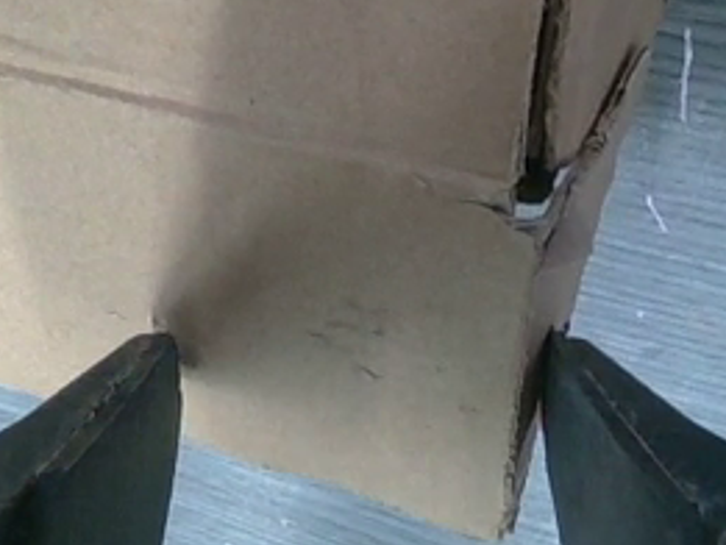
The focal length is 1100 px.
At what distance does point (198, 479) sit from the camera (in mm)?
283

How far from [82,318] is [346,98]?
2.25 inches

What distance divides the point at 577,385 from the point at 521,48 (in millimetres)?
38

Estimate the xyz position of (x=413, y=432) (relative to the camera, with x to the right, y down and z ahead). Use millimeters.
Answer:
(6, 21, 143)

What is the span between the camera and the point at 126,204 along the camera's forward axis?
14.0 centimetres

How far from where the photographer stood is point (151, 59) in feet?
0.419

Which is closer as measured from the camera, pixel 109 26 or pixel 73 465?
pixel 73 465

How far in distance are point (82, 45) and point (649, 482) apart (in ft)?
0.271

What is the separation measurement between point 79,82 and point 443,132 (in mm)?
47

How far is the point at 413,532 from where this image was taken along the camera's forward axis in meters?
0.263

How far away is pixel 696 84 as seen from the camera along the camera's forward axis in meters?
0.177

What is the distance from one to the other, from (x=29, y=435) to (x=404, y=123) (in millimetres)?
51

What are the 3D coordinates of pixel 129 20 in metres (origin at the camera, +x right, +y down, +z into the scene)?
(-0.027, -0.029, 0.126)

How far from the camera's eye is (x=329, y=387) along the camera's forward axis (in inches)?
5.67

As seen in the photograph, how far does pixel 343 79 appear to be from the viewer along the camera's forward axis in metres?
0.119

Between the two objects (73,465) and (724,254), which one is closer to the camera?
(73,465)

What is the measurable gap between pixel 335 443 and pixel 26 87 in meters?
0.062

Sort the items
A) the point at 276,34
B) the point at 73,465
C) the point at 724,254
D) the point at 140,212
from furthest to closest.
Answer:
the point at 724,254, the point at 140,212, the point at 276,34, the point at 73,465

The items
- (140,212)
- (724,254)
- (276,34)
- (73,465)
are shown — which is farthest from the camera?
(724,254)

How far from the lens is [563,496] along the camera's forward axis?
132 mm

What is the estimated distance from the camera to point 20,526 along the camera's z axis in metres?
0.086

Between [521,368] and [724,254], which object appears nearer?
[521,368]

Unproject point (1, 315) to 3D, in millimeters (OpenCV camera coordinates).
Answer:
(-53, 6, 162)
